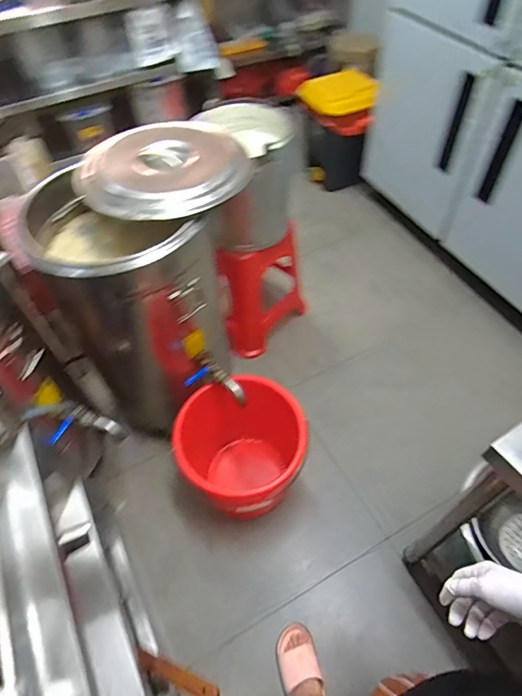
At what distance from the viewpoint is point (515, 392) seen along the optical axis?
1545 millimetres

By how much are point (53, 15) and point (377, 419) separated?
2400mm

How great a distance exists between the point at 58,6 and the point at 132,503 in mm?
2207

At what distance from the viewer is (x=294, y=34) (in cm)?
227.0

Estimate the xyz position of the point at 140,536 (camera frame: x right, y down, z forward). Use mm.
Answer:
(-367, 571, 1319)

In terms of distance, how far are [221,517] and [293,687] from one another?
18.13 inches

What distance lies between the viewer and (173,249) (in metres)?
1.00

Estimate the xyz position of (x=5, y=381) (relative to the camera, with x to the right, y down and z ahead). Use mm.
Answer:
(-535, 70, 911)

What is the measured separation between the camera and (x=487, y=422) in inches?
60.41

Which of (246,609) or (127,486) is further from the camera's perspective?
(127,486)

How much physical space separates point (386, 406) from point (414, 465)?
23.5 centimetres

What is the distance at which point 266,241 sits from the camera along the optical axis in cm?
134.6

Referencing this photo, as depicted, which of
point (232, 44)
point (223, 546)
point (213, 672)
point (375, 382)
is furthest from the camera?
point (232, 44)

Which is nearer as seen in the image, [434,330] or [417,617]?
[417,617]

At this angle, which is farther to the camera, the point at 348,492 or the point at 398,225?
the point at 398,225

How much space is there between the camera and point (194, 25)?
214.0 cm

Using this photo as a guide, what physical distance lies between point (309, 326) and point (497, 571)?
1295mm

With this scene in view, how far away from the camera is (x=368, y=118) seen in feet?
5.88

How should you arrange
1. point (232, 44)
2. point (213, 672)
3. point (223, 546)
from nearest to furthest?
point (213, 672)
point (223, 546)
point (232, 44)

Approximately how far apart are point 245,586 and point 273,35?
100.93 inches

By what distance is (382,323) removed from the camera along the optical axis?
1757 mm

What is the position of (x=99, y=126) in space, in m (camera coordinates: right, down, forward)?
(-0.821, -1.125, 2.203)

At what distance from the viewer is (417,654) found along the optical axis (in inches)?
43.00
